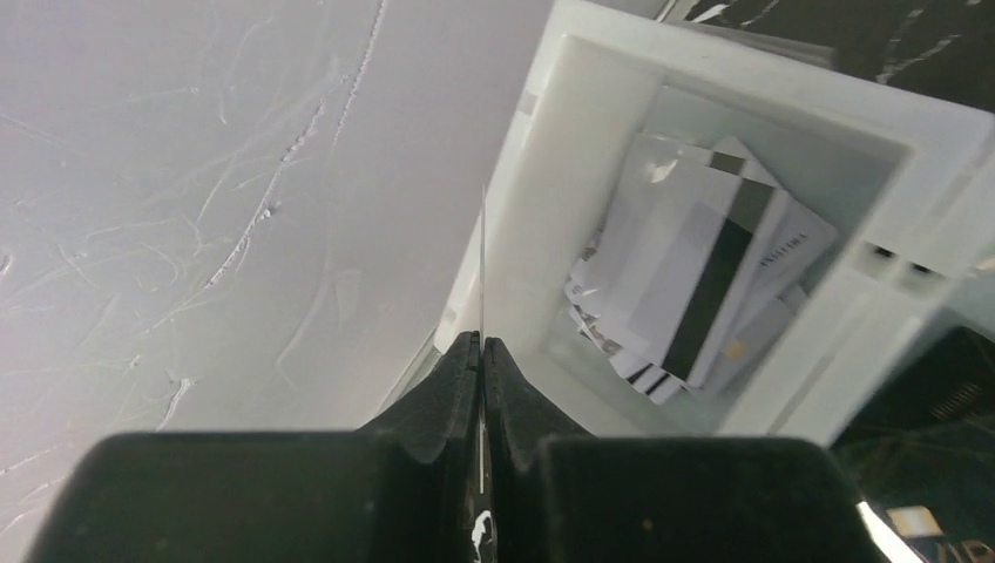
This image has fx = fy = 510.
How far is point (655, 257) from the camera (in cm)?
22.2
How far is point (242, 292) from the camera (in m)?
0.229
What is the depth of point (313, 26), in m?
0.165
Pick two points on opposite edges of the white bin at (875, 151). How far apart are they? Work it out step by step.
Actual size ~ 13.3 cm
Opposite edges: (488, 188), (933, 313)
Size in the image = sqrt((933 - 488)**2 + (313 - 188)**2) = 462 px
